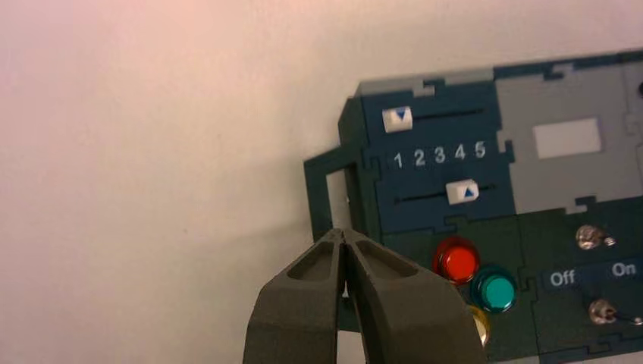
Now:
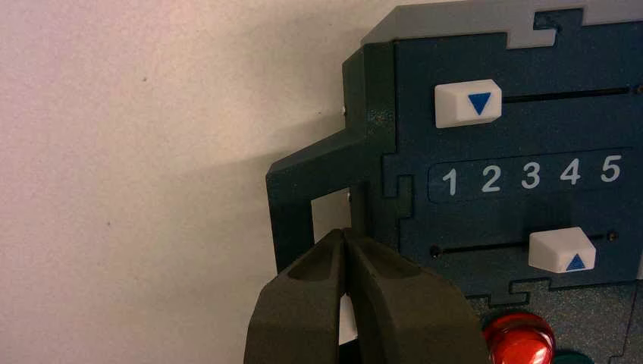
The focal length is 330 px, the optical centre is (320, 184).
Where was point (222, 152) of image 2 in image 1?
[271, 156]
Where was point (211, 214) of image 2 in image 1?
[263, 194]
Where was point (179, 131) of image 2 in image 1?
[248, 145]
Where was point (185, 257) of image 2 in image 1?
[245, 223]
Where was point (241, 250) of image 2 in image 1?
[280, 217]
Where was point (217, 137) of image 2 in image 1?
[269, 148]
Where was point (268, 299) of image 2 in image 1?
on the gripper
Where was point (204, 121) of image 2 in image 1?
[262, 140]
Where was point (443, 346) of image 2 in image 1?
on the gripper
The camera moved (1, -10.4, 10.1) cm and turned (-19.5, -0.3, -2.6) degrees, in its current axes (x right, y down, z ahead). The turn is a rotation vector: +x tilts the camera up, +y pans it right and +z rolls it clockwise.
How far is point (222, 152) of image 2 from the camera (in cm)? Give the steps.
In image 1: (271, 156)
Lens distortion: small
Without the rotation = (271, 156) rotated by (19.5, 0.3, 2.6) degrees = (272, 32)
Shift in y = 32 − 152 = -120 px
Pixels from centre = 32 − 184 = -152 px
Depth = (focal length × move down − pixels from centre × move ahead) / shift = (330 × (-10.4) − (-152) × 10.1) / (-120) = (-3432 − (-1535.2)) / (-120) = -1896.8 / (-120) = 15.8 cm
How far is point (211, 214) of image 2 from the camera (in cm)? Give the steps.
In image 1: (263, 194)
Lens distortion: small
Without the rotation = (263, 194) rotated by (19.5, 0.3, 2.6) degrees = (264, 76)
Shift in y = 76 − 214 = -138 px
Pixels from centre = 76 − 184 = -108 px
Depth = (focal length × move down − pixels from centre × move ahead) / shift = (330 × (-10.4) − (-108) × 10.1) / (-138) = (-3432 − (-1090.8)) / (-138) = -2341.2 / (-138) = 17.0 cm
